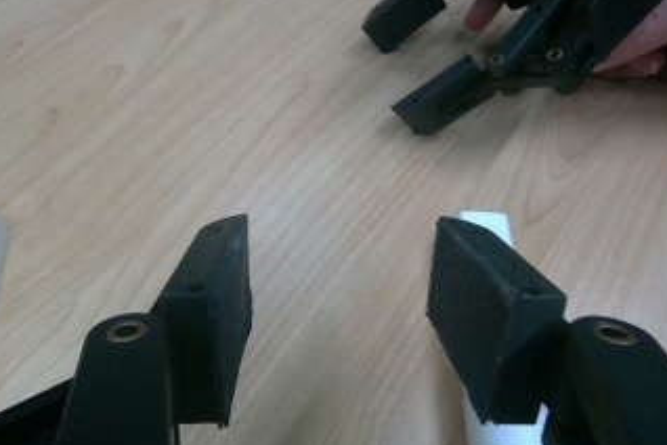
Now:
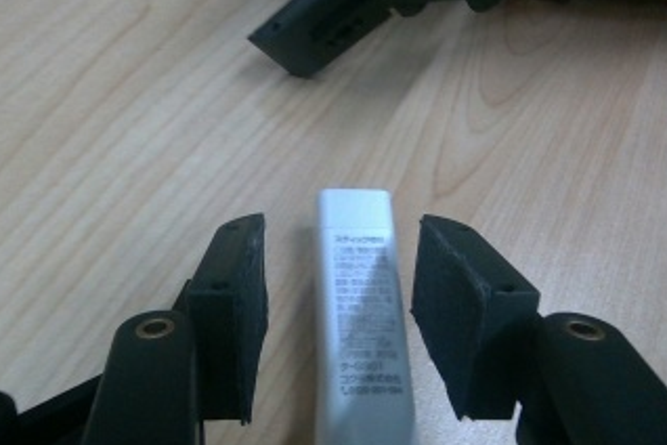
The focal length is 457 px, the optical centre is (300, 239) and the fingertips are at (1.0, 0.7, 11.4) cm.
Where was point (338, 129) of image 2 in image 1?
[452, 172]
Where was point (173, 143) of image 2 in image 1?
[336, 177]
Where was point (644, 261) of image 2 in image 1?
out of view
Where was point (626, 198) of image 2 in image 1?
out of view
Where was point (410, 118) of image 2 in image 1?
[504, 166]
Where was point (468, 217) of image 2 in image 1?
[552, 238]
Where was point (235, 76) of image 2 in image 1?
[375, 132]
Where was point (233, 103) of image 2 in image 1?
[375, 151]
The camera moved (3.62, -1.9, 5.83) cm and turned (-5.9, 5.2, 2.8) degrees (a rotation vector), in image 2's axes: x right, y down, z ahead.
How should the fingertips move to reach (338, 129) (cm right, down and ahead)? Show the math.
In image 1: (452, 172)
Lens distortion: small
Corrected for the turn = (452, 172) rotated by (5.9, -5.2, -2.8) degrees = (405, 119)
Shift in x = 405 - 338 = 67 px
Pixels from centre = 405 - 300 = 105 px
Depth = (focal length * move right - pixels from centre * move ahead) / shift = (457 * 3.62 - 105 * 5.83) / 67 = (1654.34 - 612.15) / 67 = 1042.19 / 67 = 15.6 cm
Right of the camera = (x - centre x) * depth / focal length = (338 - 300) * 15.6 / 457 = 1.3 cm
Down from the camera = (y - centre y) * depth / focal length = (129 - 239) * 15.6 / 457 = -3.8 cm
Offset = (right, down, depth) - fingertips = (1.3, -3.8, 15.6) - (1.0, 0.7, 11.4) = (0.3, -4.5, 4.2) cm
Between the fingers? no
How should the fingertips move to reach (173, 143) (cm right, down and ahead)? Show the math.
In image 1: (336, 177)
Lens distortion: small
Corrected for the turn = (336, 177) rotated by (5.9, -5.2, -2.8) degrees = (290, 128)
Shift in x = 290 - 173 = 117 px
Pixels from centre = 290 - 300 = -10 px
Depth = (focal length * move right - pixels from centre * move ahead) / shift = (457 * 3.62 - (-10) * 5.83) / 117 = (1654.34 - (-58.3)) / 117 = 1712.64 / 117 = 14.6 cm
Right of the camera = (x - centre x) * depth / focal length = (173 - 300) * 14.6 / 457 = -4.1 cm
Down from the camera = (y - centre y) * depth / focal length = (143 - 239) * 14.6 / 457 = -3.1 cm
Offset = (right, down, depth) - fingertips = (-4.1, -3.1, 14.6) - (1.0, 0.7, 11.4) = (-5.1, -3.8, 3.2) cm
Between the fingers? no
